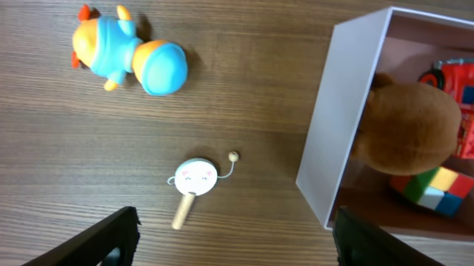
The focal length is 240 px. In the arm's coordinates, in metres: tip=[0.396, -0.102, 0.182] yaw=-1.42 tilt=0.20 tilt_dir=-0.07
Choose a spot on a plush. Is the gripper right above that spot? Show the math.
Plush: pixel (405, 141)
Going straight down, the gripper lands at: (229, 119)
Error right in the picture ≈ 0.156 m
Error up in the picture ≈ -0.003 m
Picture right, in the arm's axes = (cos(yaw), sin(yaw)) = (cos(-1.42), sin(-1.42)) = (0.150, -0.989)
Picture up, in the arm's axes = (-sin(yaw), cos(yaw)) = (0.989, 0.150)
Move = error right × picture right + error up × picture up = 0.156 × (0.150, -0.989) + (-0.003) × (0.989, 0.150) = (0.020, -0.155) m
Goal = tip + move = (0.396, -0.102) + (0.020, -0.155) = (0.416, -0.257) m
Distance to move = √(0.020² + (-0.155)²) = 0.156 m
Lined up (within 0.02 m)? 0.156 ≥ 0.02, so no
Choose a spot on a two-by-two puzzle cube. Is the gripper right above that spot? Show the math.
Two-by-two puzzle cube: pixel (437, 188)
Going straight down, the gripper lands at: (229, 119)
Error right in the picture ≈ 0.230 m
Error up in the picture ≈ -0.068 m
Picture right, in the arm's axes = (cos(yaw), sin(yaw)) = (cos(-1.42), sin(-1.42)) = (0.150, -0.989)
Picture up, in the arm's axes = (-sin(yaw), cos(yaw)) = (0.989, 0.150)
Move = error right × picture right + error up × picture up = 0.230 × (0.150, -0.989) + (-0.068) × (0.989, 0.150) = (-0.033, -0.238) m
Goal = tip + move = (0.396, -0.102) + (-0.033, -0.238) = (0.363, -0.340) m
Distance to move = √((-0.033)² + (-0.238)²) = 0.240 m
Lined up (within 0.02 m)? 0.240 ≥ 0.02, so no
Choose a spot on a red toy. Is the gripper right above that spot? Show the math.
Red toy: pixel (449, 76)
Going straight down, the gripper lands at: (229, 119)
Error right in the picture ≈ 0.224 m
Error up in the picture ≈ 0.053 m
Picture right, in the arm's axes = (cos(yaw), sin(yaw)) = (cos(-1.42), sin(-1.42)) = (0.150, -0.989)
Picture up, in the arm's axes = (-sin(yaw), cos(yaw)) = (0.989, 0.150)
Move = error right × picture right + error up × picture up = 0.224 × (0.150, -0.989) + 0.053 × (0.989, 0.150) = (0.086, -0.214) m
Goal = tip + move = (0.396, -0.102) + (0.086, -0.214) = (0.482, -0.316) m
Distance to move = √(0.086² + (-0.214)²) = 0.231 m
Lined up (within 0.02 m)? 0.231 ≥ 0.02, so no
